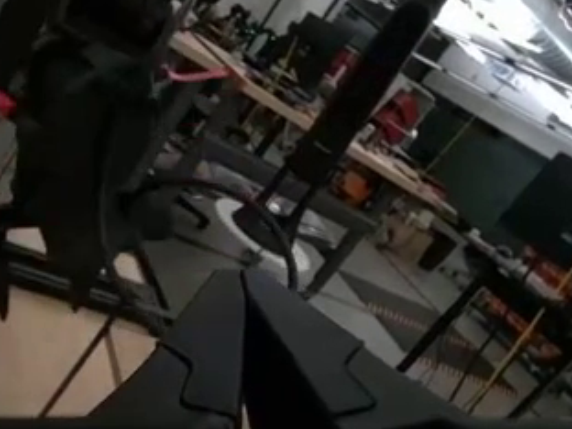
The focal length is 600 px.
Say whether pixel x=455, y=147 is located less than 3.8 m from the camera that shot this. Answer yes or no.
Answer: no
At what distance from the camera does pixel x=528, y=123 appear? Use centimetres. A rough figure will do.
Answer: 543 cm
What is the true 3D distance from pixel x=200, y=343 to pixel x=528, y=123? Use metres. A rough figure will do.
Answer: 5.79 m
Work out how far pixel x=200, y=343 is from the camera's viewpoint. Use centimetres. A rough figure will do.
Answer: 7 cm
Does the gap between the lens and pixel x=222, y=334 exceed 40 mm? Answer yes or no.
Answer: yes
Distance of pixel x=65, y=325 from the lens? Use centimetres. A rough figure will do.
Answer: 76 cm
